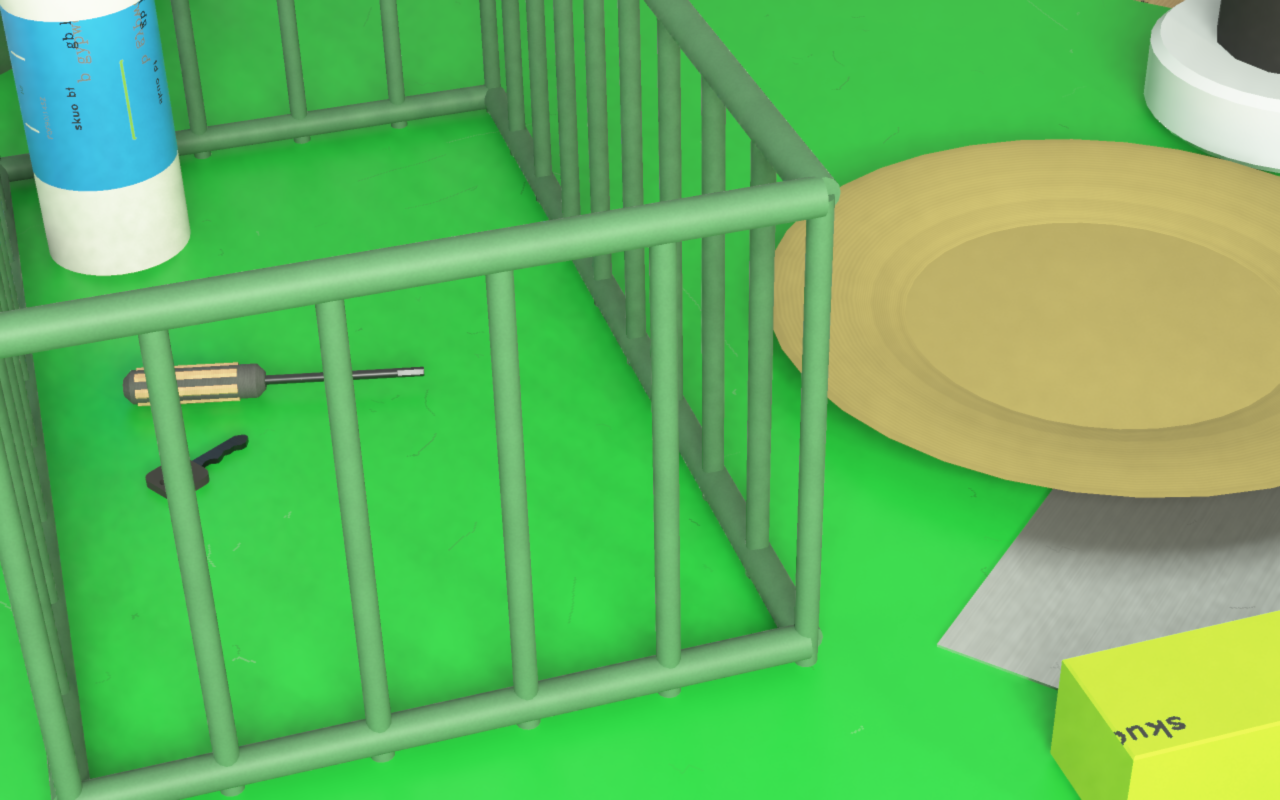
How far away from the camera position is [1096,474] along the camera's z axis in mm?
741

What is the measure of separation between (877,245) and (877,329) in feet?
0.20

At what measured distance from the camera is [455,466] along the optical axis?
77.6 centimetres

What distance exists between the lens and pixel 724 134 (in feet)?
2.21

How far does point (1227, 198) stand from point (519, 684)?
420mm

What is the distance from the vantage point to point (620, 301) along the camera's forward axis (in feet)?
2.76

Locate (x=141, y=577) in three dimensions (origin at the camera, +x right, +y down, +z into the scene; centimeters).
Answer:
(-17.0, 6.1, 72.6)

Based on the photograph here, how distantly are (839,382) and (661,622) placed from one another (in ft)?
0.55

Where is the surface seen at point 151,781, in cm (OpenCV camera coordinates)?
(-14.4, 11.2, 62.7)

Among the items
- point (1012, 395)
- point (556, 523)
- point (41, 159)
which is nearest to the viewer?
point (556, 523)

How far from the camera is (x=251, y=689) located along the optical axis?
0.68 m

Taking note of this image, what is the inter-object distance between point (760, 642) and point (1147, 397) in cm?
21.0

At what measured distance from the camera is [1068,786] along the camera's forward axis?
63.6cm

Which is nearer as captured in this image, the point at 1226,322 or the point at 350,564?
the point at 350,564

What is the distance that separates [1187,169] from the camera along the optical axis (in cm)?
92.2

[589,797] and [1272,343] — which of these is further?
[1272,343]

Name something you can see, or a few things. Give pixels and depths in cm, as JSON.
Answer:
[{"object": "screwdriver", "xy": [237, 381], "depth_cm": 80.5}]

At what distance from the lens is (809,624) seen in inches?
26.45
